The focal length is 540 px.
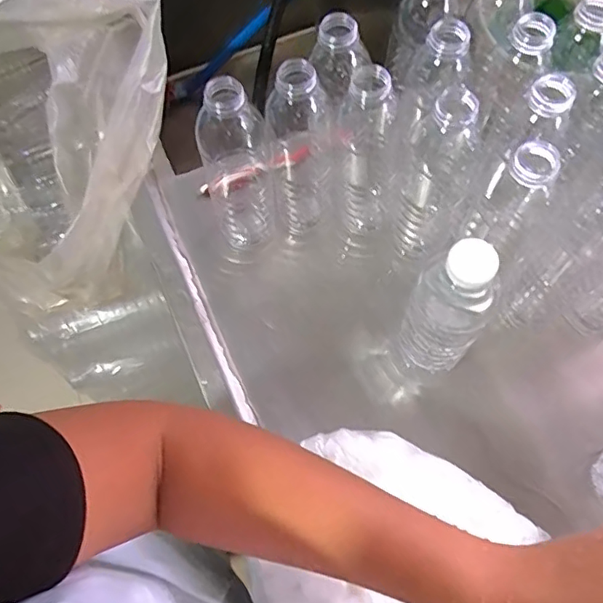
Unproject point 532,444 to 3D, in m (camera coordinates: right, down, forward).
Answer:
(0.216, 0.135, 0.514)

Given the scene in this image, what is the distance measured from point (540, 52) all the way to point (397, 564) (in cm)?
39.9

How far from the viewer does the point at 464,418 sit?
1.715 ft

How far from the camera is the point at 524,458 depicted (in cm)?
51.3

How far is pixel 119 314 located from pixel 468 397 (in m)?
0.446

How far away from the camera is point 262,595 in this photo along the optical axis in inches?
15.61

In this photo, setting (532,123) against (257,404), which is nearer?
(532,123)

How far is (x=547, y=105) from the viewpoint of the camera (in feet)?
1.334

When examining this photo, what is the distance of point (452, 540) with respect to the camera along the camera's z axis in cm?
30.3

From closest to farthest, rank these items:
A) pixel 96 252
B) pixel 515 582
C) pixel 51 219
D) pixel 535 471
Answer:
pixel 515 582
pixel 535 471
pixel 96 252
pixel 51 219

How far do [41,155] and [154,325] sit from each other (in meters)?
0.455

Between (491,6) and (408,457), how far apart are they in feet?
1.297

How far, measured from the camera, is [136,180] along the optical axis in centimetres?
61.9

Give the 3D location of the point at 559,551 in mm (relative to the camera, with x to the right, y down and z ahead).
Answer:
(140, 136, 297)

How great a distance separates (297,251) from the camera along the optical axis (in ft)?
1.970

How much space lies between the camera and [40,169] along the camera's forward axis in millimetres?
1038

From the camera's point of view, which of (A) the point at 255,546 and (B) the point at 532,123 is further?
(B) the point at 532,123

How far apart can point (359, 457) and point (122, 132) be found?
1.480 feet

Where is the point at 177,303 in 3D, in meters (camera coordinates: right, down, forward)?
(-0.123, 0.002, 0.536)

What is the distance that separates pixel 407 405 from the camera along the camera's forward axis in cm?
52.6

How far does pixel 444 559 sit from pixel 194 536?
14.3 centimetres

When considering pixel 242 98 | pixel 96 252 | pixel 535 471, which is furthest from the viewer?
pixel 96 252

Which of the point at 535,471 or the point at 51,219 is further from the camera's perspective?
the point at 51,219
